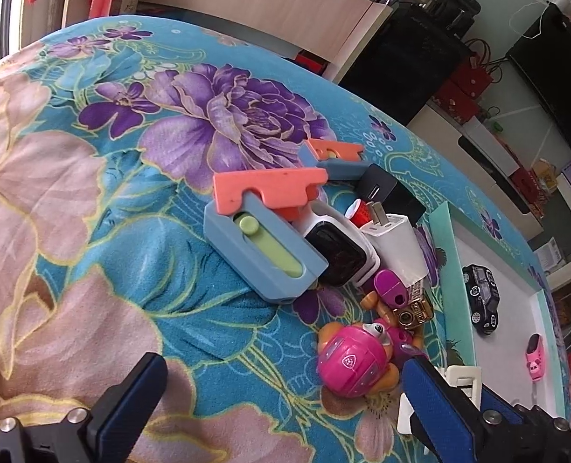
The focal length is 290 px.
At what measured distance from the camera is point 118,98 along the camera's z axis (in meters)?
0.189

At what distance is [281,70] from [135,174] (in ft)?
0.900

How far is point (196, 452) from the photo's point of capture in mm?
90

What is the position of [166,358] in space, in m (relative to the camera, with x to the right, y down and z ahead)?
(-0.053, 0.055, 0.110)

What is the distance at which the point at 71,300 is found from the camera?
0.103 metres

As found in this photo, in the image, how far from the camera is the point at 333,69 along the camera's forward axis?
3.382 feet

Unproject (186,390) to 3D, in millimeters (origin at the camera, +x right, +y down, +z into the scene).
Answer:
(-44, 68, 106)

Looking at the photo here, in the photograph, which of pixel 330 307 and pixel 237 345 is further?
pixel 330 307

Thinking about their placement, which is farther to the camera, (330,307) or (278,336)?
(330,307)

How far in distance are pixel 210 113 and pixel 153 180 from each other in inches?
3.76

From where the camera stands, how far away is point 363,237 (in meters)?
0.190

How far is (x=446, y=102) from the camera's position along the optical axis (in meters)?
1.248

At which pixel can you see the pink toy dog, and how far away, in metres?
(355, 364), 0.115 metres

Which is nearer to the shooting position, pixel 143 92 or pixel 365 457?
pixel 365 457

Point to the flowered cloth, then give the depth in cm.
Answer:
(44, 222), 11.4 cm

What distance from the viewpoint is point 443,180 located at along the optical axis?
0.369m

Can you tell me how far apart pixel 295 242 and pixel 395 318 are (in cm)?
7.3

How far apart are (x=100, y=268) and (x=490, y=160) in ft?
5.685

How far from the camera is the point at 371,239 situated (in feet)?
0.595
